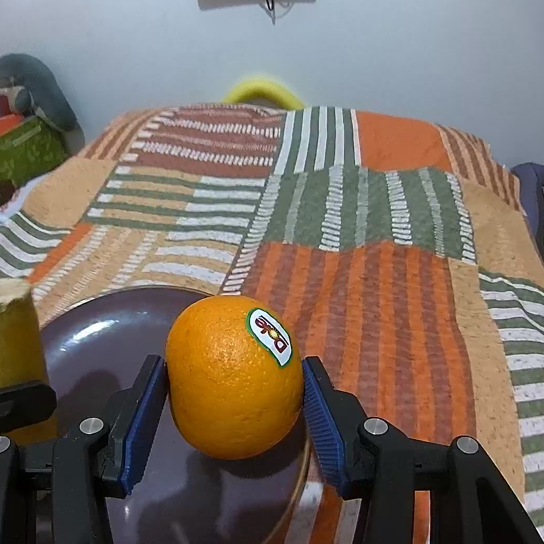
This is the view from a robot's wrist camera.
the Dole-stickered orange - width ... 5 centimetres.
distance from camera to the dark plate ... 21 centimetres.
